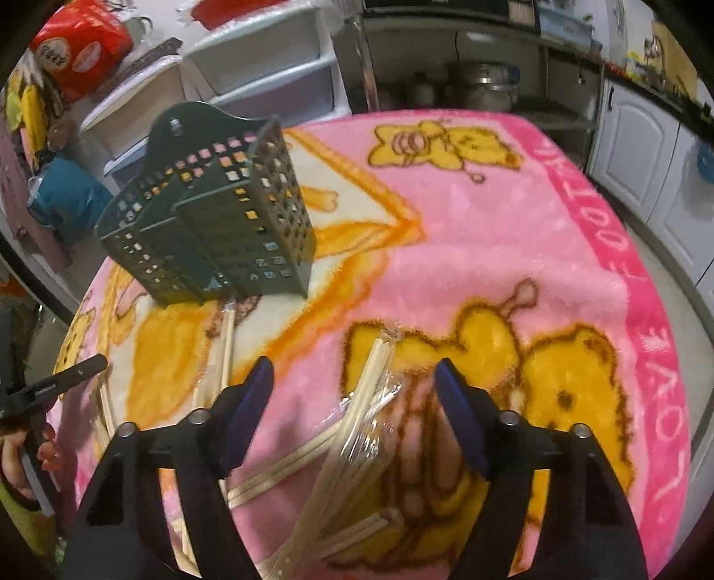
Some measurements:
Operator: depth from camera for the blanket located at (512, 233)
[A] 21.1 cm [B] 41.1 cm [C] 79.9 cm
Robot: A
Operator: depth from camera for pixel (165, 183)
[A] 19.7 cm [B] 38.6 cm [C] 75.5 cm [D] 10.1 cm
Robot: A
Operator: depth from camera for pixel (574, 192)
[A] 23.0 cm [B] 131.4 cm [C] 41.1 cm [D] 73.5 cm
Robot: A
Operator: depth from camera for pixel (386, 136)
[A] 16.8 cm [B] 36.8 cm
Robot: B
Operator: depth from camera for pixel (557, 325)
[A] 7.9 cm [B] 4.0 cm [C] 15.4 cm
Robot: C
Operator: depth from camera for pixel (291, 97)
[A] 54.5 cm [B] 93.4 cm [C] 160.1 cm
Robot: A
